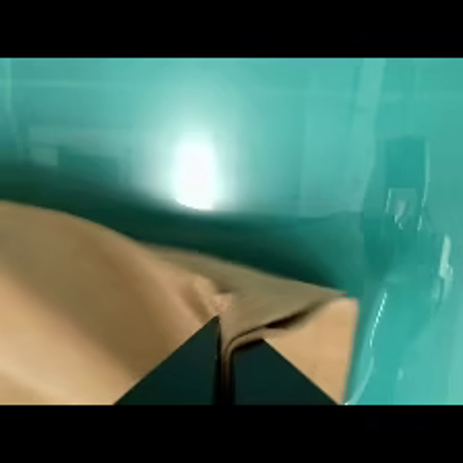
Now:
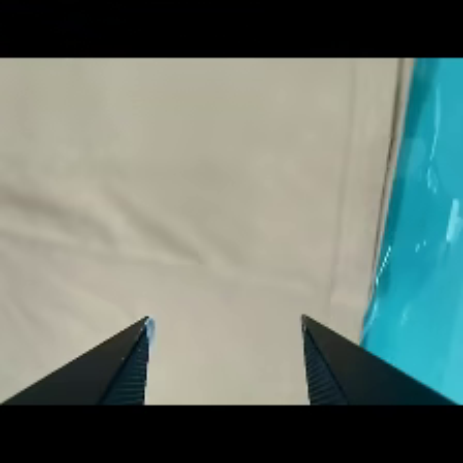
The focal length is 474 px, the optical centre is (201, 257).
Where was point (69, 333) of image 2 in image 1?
out of view
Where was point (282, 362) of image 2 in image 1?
out of view
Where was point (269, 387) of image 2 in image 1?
out of view
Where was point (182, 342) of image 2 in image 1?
out of view
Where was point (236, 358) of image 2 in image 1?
out of view
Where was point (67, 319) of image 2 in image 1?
out of view
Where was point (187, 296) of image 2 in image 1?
out of view
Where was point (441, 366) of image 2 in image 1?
out of view
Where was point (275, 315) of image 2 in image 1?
out of view
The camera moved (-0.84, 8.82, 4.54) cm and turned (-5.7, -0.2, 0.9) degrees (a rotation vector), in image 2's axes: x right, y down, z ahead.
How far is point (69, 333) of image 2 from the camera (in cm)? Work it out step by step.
Match in image 1: out of view, so can't triangulate
Depth ≈ 34.3 cm
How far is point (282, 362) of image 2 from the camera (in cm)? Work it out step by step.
Match in image 1: out of view, so can't triangulate
Depth ≈ 29.8 cm
